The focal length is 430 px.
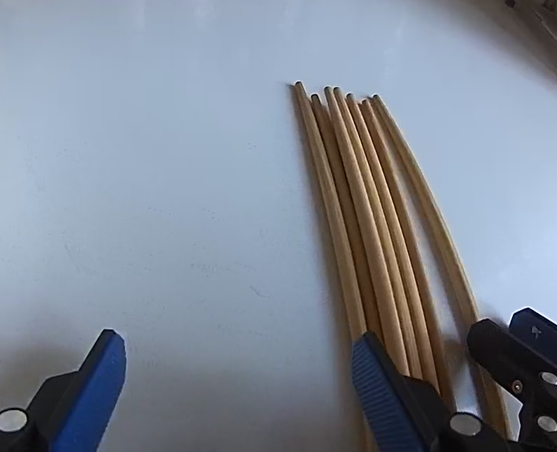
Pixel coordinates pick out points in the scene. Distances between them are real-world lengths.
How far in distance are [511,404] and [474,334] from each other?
43 mm

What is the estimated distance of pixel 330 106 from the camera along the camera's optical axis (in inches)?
8.97

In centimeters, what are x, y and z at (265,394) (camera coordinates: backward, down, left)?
(-14.1, 5.9, 0.4)

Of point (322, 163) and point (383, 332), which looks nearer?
point (383, 332)

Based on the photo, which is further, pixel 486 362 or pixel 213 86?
pixel 213 86

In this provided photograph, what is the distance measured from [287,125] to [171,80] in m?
0.07

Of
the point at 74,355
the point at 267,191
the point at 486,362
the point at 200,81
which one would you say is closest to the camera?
the point at 74,355

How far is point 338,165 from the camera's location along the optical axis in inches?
8.05

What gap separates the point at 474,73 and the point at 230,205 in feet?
0.83

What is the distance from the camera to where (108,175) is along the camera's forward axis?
0.17 metres

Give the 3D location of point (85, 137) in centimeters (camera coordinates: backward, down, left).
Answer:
(-18.0, -4.1, 8.8)

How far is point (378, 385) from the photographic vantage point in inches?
4.01

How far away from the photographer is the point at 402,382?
96mm

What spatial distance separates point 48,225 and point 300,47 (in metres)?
0.19

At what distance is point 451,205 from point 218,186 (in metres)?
0.12

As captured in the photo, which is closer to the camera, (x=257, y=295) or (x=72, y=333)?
(x=72, y=333)

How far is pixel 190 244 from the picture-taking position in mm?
165

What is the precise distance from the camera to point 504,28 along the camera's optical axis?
410 mm

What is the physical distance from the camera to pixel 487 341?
0.15m

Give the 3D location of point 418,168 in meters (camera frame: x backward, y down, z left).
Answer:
(-0.217, -0.030, -0.074)

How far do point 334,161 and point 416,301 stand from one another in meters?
0.08

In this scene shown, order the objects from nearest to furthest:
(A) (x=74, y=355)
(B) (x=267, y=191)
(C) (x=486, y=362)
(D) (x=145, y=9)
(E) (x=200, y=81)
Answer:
1. (A) (x=74, y=355)
2. (C) (x=486, y=362)
3. (B) (x=267, y=191)
4. (E) (x=200, y=81)
5. (D) (x=145, y=9)

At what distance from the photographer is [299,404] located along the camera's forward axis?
0.14 meters
